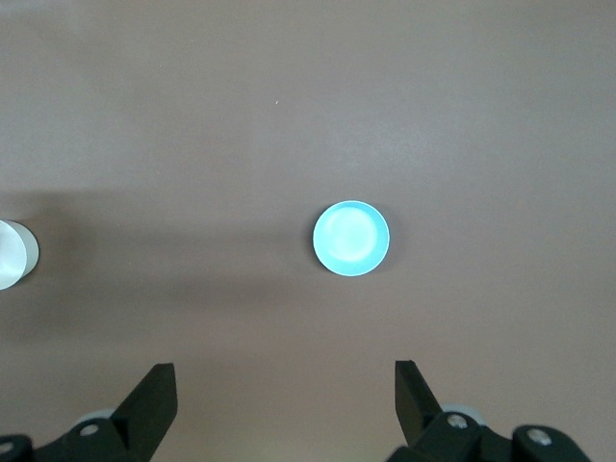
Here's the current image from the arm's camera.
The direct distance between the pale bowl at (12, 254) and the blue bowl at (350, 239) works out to five hundred forty-eight millimetres.
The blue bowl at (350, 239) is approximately one hundred twenty-five millimetres in width.
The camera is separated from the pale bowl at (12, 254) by five hundred ninety-three millimetres.
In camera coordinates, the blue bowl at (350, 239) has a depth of six hundred twenty-two millimetres.
